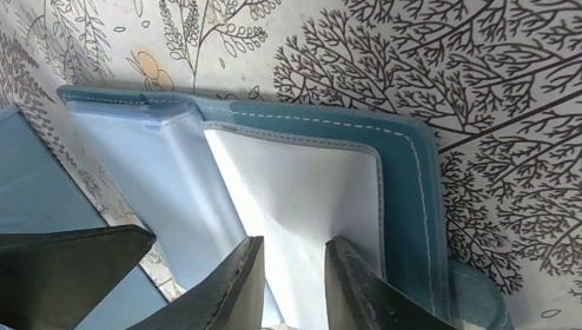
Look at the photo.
In terms of distance from the camera, does pixel (4, 229) exceed pixel (392, 157)?
yes
Estimate depth: pixel (561, 253). In cm, please. Don't use digits.
ten centimetres
What depth does the camera see pixel (377, 68) at in cm? Don't use digits.
eleven centimetres
Do you think pixel (316, 74) or pixel (25, 170) is closer to the camera?
pixel (316, 74)
What's the depth to pixel (464, 167) in cm? Don't use digits.
eleven centimetres
How far off is pixel (464, 167) from pixel (25, 170) in cm? Don't use digits.
twenty-four centimetres
